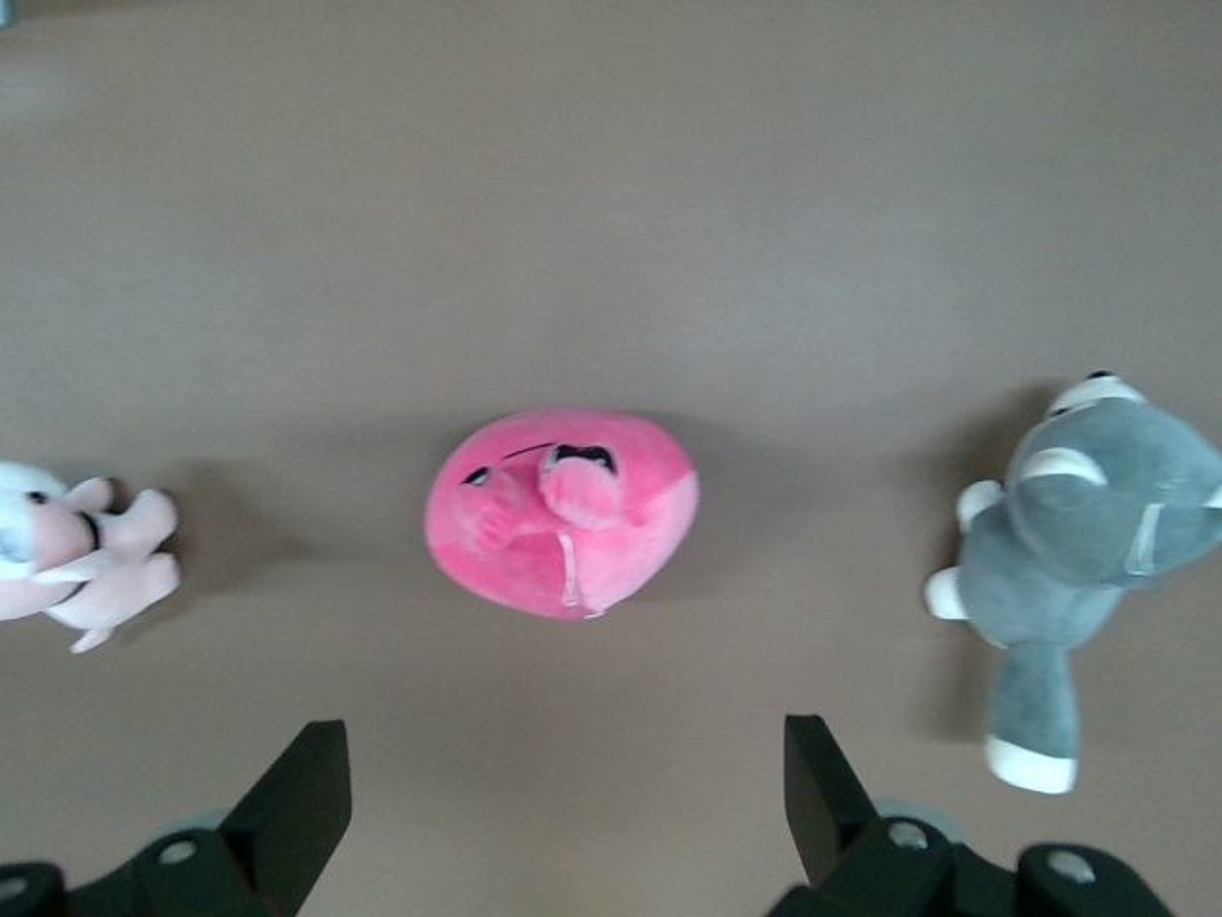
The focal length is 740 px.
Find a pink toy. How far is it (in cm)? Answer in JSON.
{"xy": [558, 511], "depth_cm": 43.1}
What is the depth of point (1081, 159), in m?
0.54
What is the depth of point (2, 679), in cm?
67.6
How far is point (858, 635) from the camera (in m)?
0.60
